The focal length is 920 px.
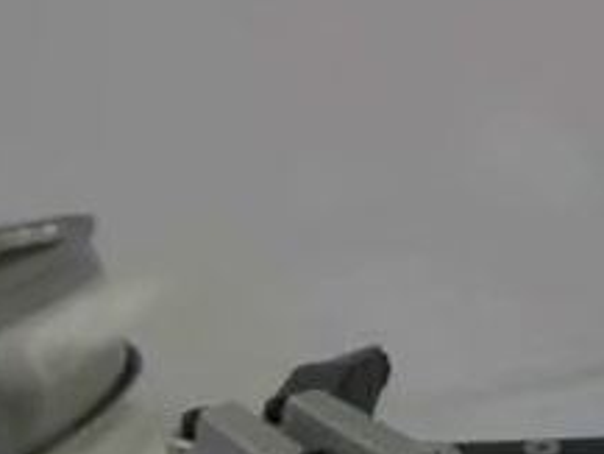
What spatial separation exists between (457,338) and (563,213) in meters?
0.130

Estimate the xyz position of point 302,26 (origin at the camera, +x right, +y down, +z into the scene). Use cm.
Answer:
(0.1, -14.9, 69.2)

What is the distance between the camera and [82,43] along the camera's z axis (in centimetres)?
73.5

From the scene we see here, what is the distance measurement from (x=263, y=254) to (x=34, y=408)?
334 millimetres

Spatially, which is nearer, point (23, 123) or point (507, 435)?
point (507, 435)

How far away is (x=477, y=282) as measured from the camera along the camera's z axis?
708 millimetres

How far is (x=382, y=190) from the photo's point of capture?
70.8 centimetres

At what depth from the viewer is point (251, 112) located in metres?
0.719

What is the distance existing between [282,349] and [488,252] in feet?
0.596

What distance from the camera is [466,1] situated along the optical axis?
2.155 feet

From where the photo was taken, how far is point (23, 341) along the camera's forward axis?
410 mm

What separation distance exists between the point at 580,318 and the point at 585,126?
151mm

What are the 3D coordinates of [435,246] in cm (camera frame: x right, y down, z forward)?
(10.4, 1.5, 70.9)

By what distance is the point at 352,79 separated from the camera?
693 mm

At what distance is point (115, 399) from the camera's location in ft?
1.515

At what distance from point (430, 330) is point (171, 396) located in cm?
21.6

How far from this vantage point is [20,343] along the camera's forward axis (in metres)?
0.410

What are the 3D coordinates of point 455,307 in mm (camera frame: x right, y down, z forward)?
(120, 63, 718)
